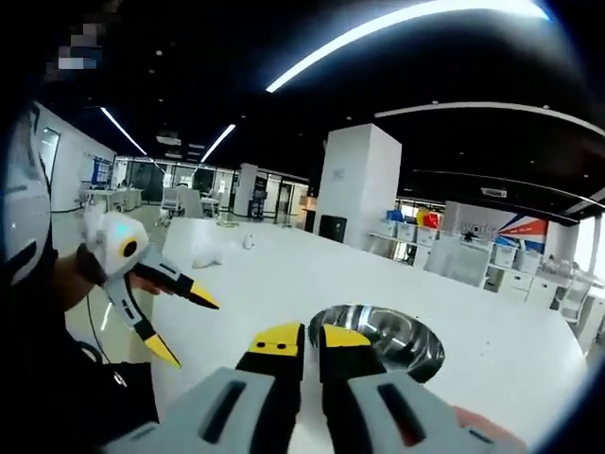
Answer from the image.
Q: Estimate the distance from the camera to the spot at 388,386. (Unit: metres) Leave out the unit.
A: 0.046
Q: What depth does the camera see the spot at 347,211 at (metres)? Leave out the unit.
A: 3.120
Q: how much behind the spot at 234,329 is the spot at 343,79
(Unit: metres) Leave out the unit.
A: 1.820
